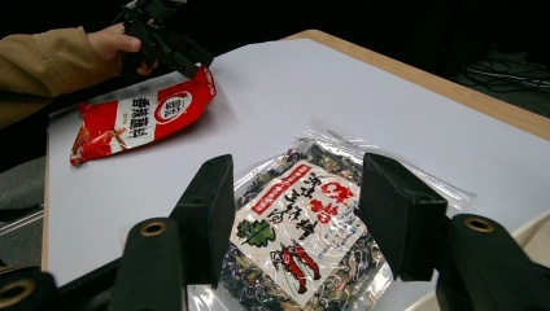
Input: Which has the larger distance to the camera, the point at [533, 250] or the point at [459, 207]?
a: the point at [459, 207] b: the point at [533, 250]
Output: a
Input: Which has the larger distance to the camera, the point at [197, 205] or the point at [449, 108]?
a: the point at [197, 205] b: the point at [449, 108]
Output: b
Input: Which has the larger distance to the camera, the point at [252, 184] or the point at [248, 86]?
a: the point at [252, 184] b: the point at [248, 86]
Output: b
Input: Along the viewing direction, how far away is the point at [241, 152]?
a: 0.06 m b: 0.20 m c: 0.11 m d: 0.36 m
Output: d
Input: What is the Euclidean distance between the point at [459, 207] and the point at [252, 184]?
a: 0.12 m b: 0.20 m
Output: b
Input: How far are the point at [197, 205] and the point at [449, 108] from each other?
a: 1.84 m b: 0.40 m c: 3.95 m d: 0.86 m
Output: b
